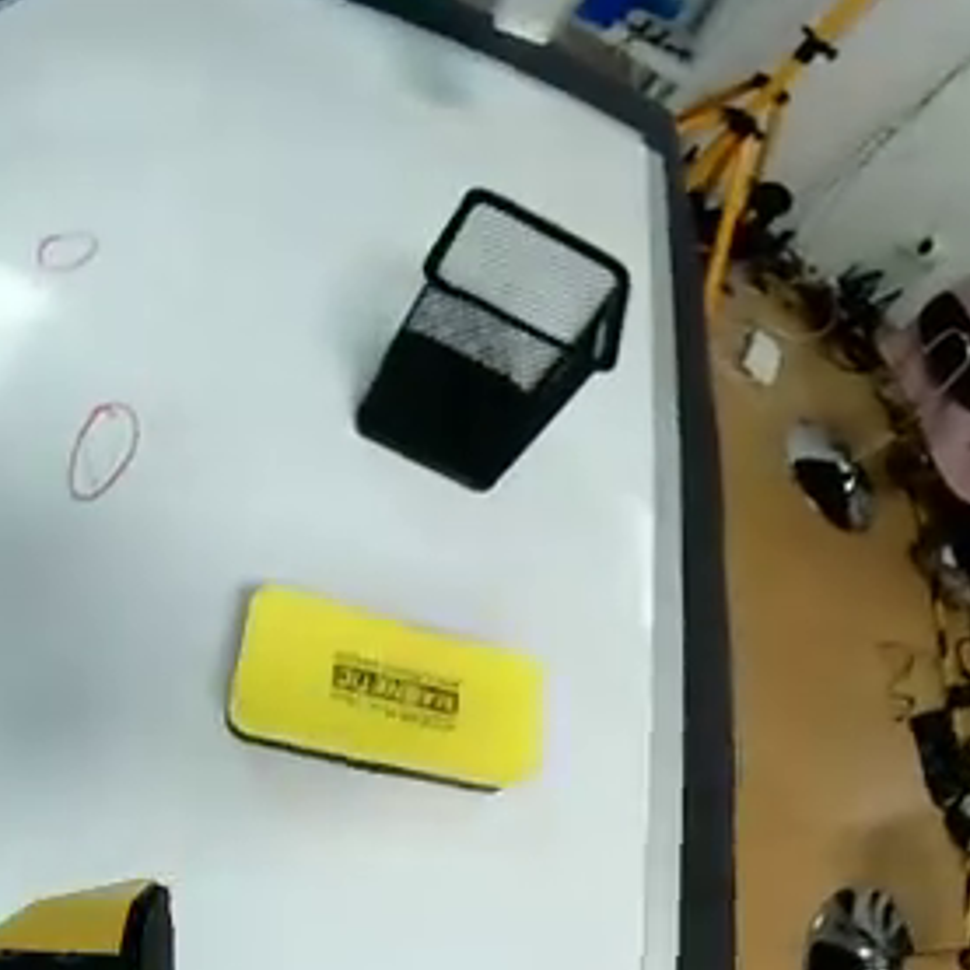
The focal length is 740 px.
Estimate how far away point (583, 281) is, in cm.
29.6
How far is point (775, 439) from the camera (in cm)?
196.5
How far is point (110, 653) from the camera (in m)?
0.215
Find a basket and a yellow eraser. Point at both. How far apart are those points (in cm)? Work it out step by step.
Basket: pixel (513, 320), depth: about 24.3 cm
Yellow eraser: pixel (341, 684), depth: about 23.4 cm
Difference in the image plane: about 13.6 cm
Depth difference = 24.3 - 23.4 = 0.9 cm
Straight-line distance = sqrt(difference in the image plane^2 + depth difference^2) = sqrt(13.6^2 + 0.9^2) = 13.6 cm
